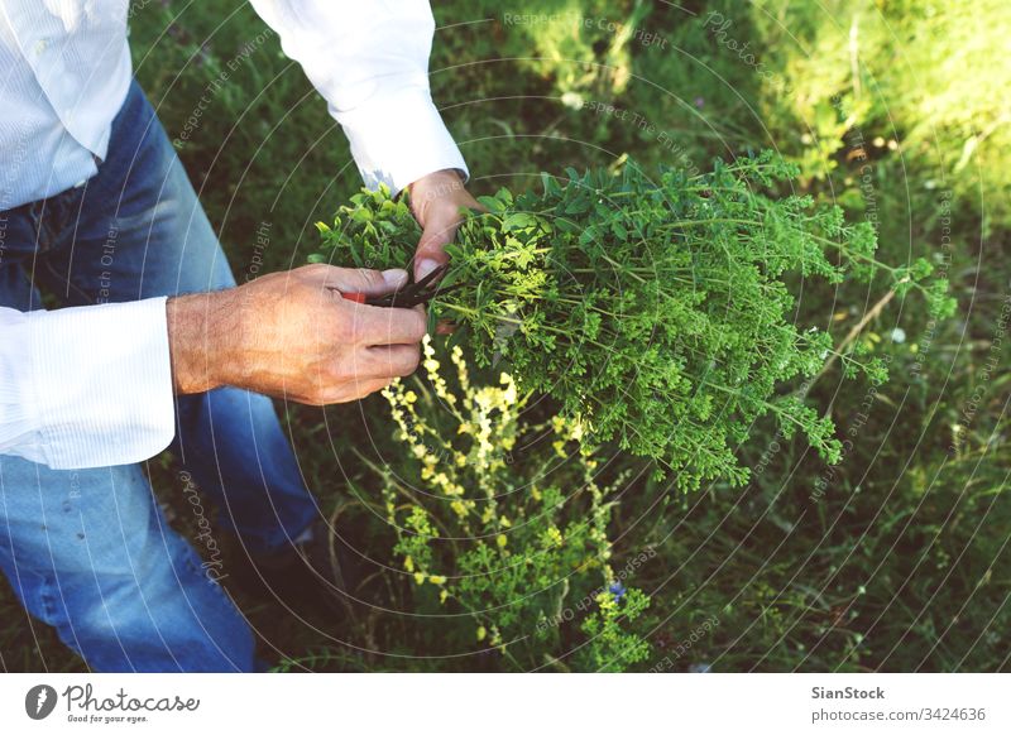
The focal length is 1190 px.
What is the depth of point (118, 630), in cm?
99.8
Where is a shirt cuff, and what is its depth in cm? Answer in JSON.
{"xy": [100, 384], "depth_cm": 82.7}
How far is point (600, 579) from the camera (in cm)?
110.8
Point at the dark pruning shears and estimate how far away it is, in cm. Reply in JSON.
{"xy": [407, 292], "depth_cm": 84.1}
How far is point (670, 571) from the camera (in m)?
1.148
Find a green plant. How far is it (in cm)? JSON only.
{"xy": [643, 301], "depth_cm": 81.1}
